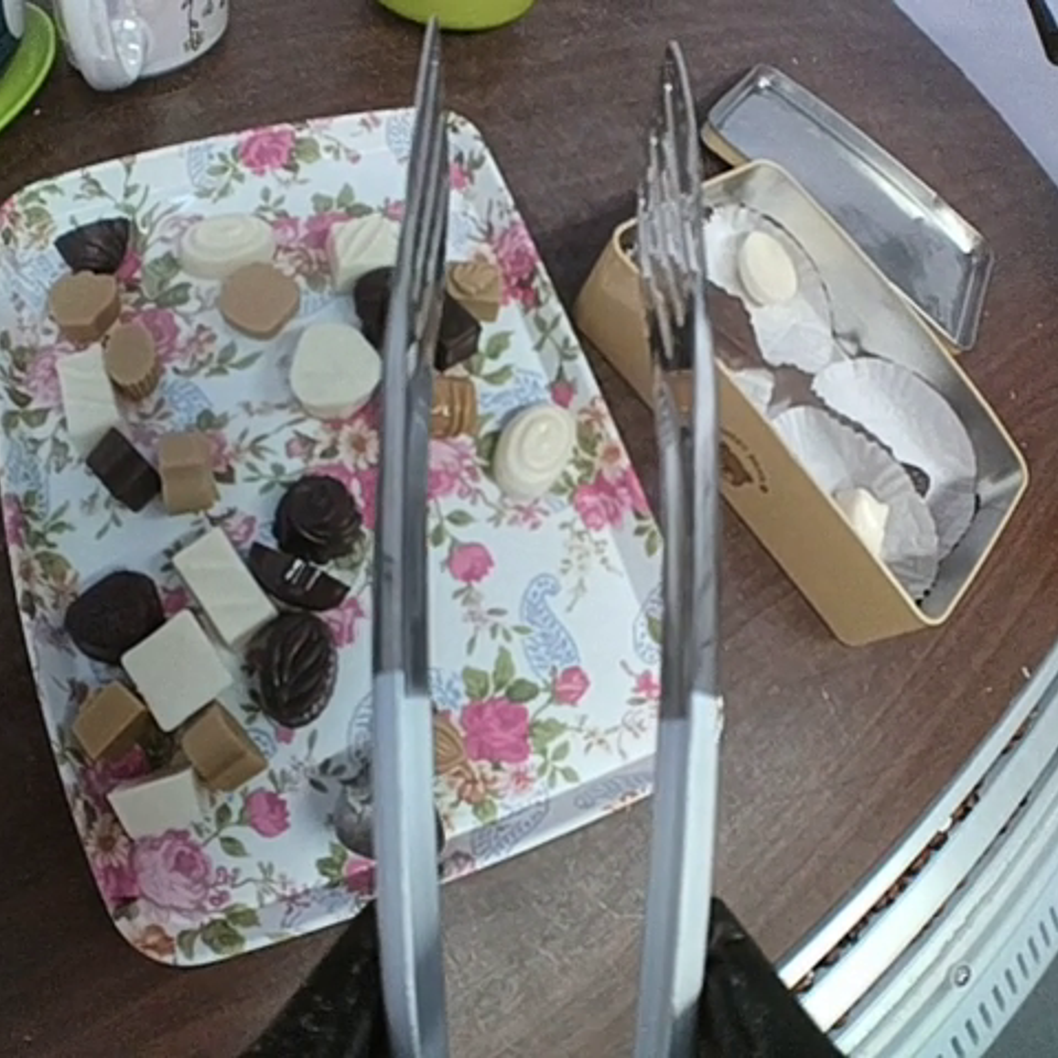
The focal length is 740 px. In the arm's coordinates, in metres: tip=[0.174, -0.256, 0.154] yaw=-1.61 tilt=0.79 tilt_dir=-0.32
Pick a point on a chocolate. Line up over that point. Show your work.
Chocolate: at (115, 616)
Where the gripper would land: (421, 853)
Gap right in the picture ≈ -0.100 m
Gap up in the picture ≈ 0.065 m
Picture right, in the arm's axes = (cos(yaw), sin(yaw)) = (cos(-1.61), sin(-1.61)) = (-0.039, -0.999)
Picture up, in the arm's axes = (-sin(yaw), cos(yaw)) = (0.999, -0.039)
Move = gap right * picture right + gap up * picture up = -0.100 * (-0.039, -0.999) + 0.065 * (0.999, -0.039) = (0.069, 0.097) m
Goal = tip + move = (0.174, -0.256) + (0.069, 0.097) = (0.243, -0.159) m
Length of the move = sqrt(0.069^2 + 0.097^2) = 0.119 m
Lined up to begin with (within 0.02 m)? 0.119 >= 0.02, so no
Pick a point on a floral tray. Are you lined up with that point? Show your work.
Floral tray: at (547, 583)
Where the gripper would land: (421, 853)
Gap right in the picture ≈ 0.040 m
Gap up in the picture ≈ 0.093 m
Picture right, in the arm's axes = (cos(yaw), sin(yaw)) = (cos(-1.61), sin(-1.61)) = (-0.039, -0.999)
Picture up, in the arm's axes = (-sin(yaw), cos(yaw)) = (0.999, -0.039)
Move = gap right * picture right + gap up * picture up = 0.040 * (-0.039, -0.999) + 0.093 * (0.999, -0.039) = (0.091, -0.044) m
Goal = tip + move = (0.174, -0.256) + (0.091, -0.044) = (0.265, -0.300) m
Length of the move = sqrt(0.091^2 + (-0.044)^2) = 0.101 m
Lined up (within 0.02 m)? 0.101 >= 0.02, so no
